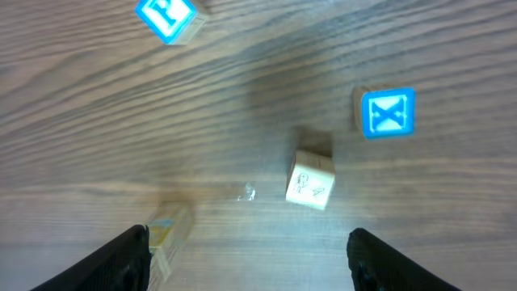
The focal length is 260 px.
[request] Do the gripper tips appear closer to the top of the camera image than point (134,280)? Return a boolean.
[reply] True.
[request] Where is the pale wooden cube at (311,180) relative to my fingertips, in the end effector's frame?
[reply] 0.039 m to the right, 0.030 m down, 0.088 m forward.
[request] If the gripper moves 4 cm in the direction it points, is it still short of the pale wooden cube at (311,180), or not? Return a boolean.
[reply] True
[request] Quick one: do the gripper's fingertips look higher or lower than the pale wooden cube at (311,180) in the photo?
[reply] Lower.
